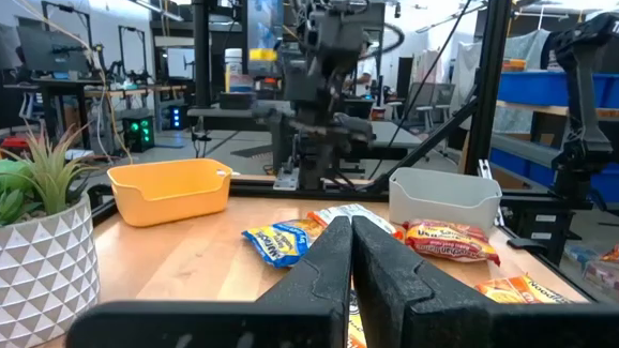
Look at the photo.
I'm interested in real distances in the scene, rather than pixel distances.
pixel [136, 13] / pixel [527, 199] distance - 5906 millimeters
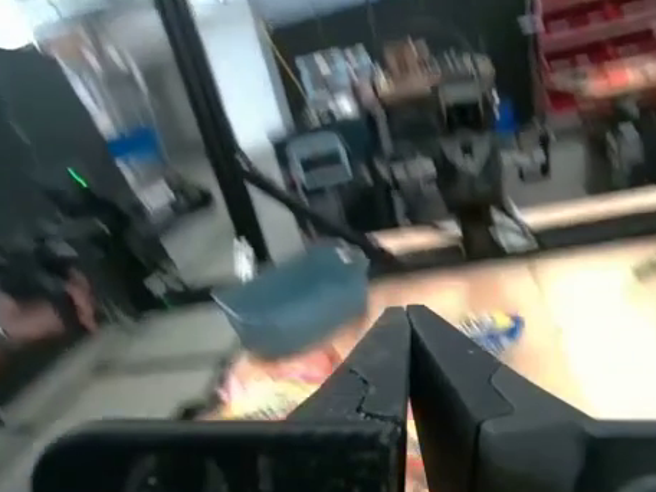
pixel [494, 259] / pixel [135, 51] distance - 3664 millimeters
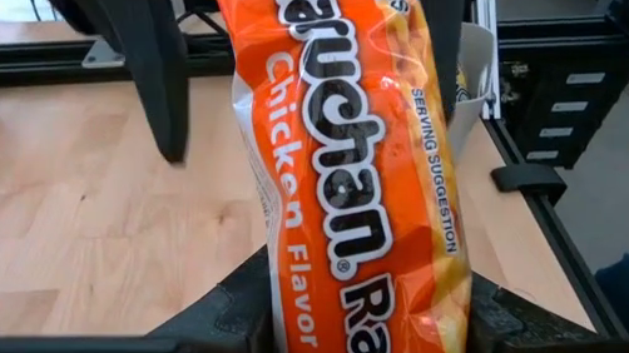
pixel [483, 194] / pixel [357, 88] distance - 318 millimeters
